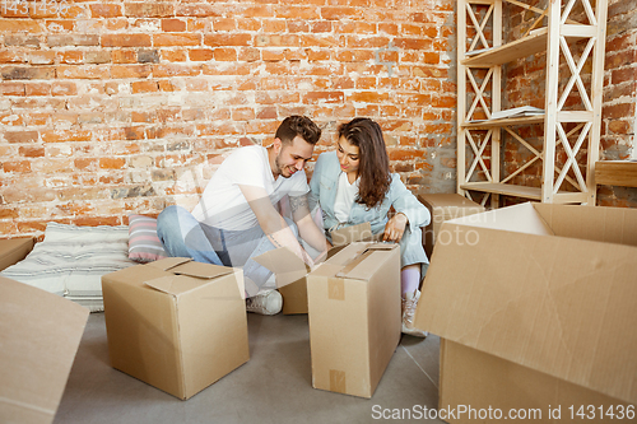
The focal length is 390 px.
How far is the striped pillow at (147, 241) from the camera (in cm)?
219.7
